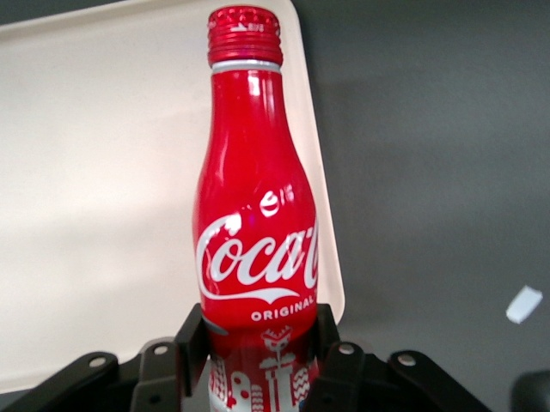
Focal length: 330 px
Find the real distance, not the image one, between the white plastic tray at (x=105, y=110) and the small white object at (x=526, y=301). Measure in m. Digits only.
0.363
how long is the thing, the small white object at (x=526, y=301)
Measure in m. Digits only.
0.031
